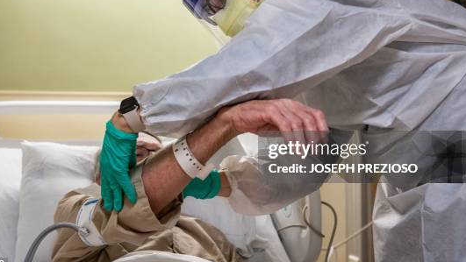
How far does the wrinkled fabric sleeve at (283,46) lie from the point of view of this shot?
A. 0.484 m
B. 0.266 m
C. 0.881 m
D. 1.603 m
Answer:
D
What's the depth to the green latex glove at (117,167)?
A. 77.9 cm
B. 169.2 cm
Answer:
B
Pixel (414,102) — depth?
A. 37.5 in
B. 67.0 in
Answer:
B
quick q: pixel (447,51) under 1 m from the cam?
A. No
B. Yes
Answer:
A
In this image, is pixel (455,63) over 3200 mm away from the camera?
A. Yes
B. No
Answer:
B
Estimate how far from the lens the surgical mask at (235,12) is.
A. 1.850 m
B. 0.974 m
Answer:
A
